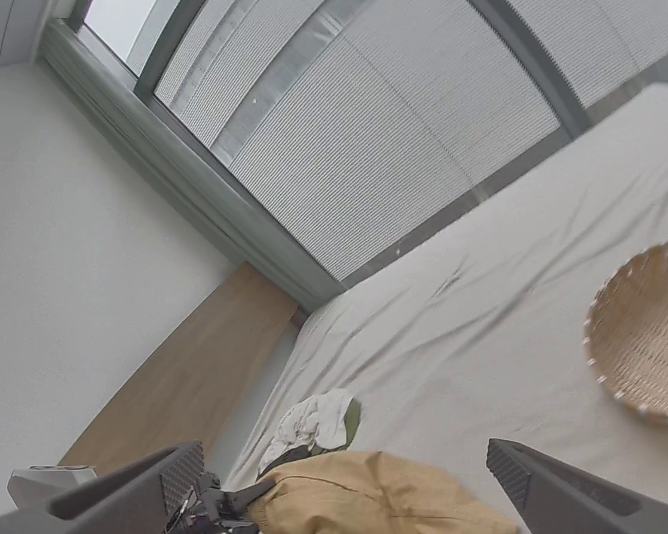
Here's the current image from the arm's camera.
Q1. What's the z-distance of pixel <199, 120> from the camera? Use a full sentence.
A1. Looking through the camera, pixel <199, 120> is about 1.531 m away.

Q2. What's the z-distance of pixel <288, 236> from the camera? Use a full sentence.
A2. Looking through the camera, pixel <288, 236> is about 1.631 m away.

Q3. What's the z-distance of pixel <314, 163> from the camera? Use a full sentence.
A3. Looking through the camera, pixel <314, 163> is about 1.459 m away.

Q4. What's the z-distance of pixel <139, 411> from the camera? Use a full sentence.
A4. Looking through the camera, pixel <139, 411> is about 0.914 m away.

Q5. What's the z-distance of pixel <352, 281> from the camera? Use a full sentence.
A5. Looking through the camera, pixel <352, 281> is about 1.655 m away.

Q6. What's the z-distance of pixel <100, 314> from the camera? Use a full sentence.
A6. Looking through the camera, pixel <100, 314> is about 1.059 m away.

